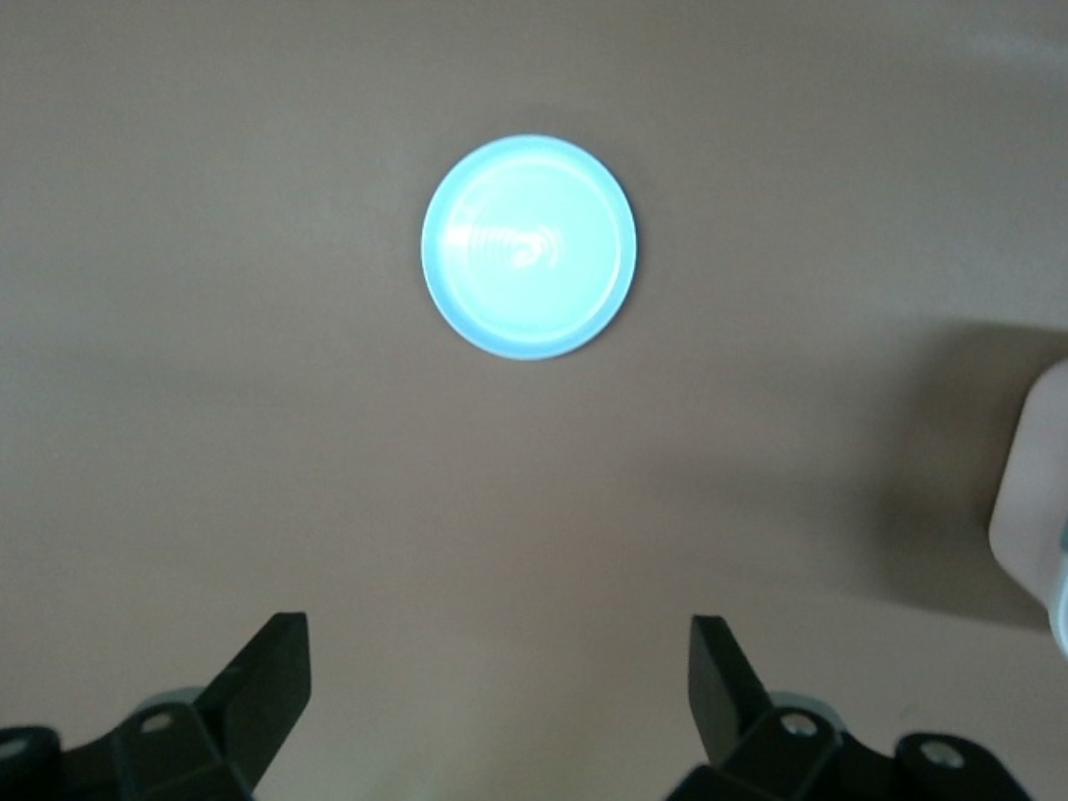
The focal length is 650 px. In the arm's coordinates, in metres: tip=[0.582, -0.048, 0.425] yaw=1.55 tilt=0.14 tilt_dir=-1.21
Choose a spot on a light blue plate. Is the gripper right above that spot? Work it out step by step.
Light blue plate: at (528, 226)
Going straight down, the gripper lands at: (589, 409)
Offset right in the picture ≈ -0.050 m
Offset up in the picture ≈ 0.162 m
Picture right, in the arm's axes = (cos(yaw), sin(yaw)) = (cos(1.55), sin(1.55)) = (0.021, 1.000)
Picture up, in the arm's axes = (-sin(yaw), cos(yaw)) = (-1.000, 0.021)
Move = offset right × picture right + offset up × picture up = -0.050 × (0.021, 1.000) + 0.162 × (-1.000, 0.021) = (-0.163, -0.047) m
Goal = tip + move = (0.582, -0.048) + (-0.163, -0.047) = (0.419, -0.095) m
Length of the move = √((-0.163)² + (-0.047)²) = 0.170 m
Lined up (within 0.02 m)? 0.170 ≥ 0.02, so no
